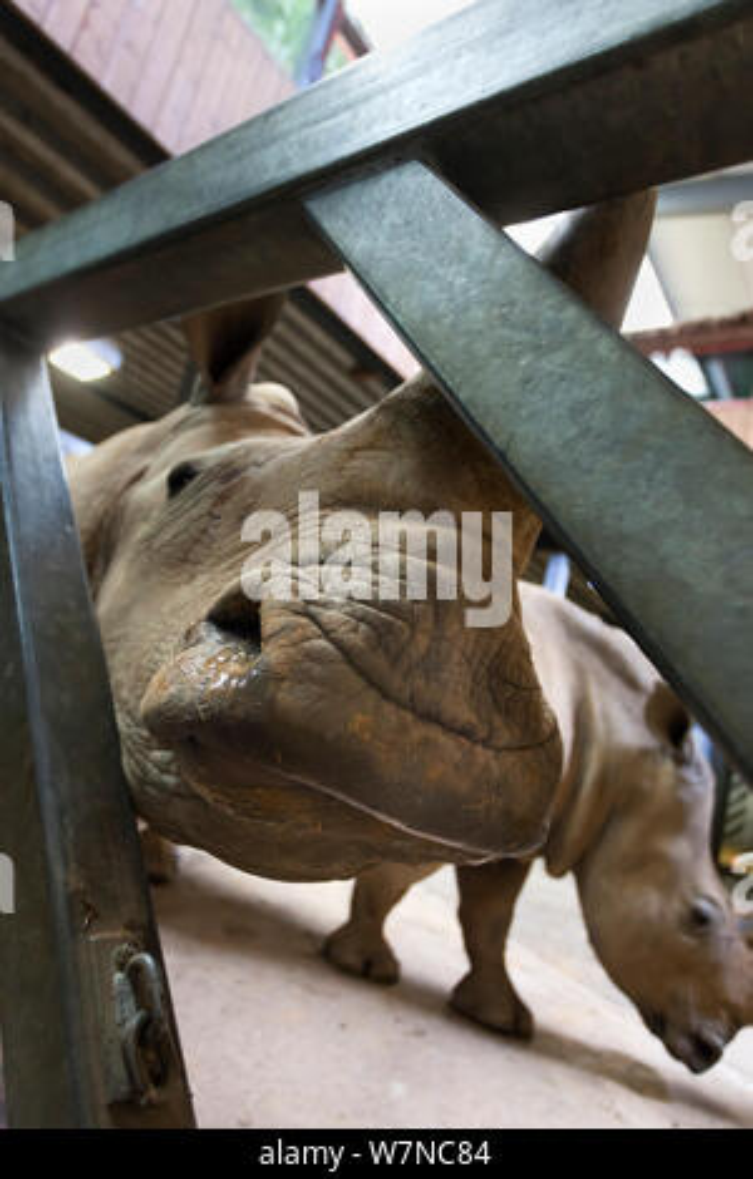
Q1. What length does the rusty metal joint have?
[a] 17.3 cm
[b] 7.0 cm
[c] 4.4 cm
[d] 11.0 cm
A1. [d] 11.0 cm

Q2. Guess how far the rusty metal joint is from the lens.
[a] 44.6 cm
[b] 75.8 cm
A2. [b] 75.8 cm

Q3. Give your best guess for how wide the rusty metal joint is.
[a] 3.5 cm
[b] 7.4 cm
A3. [a] 3.5 cm

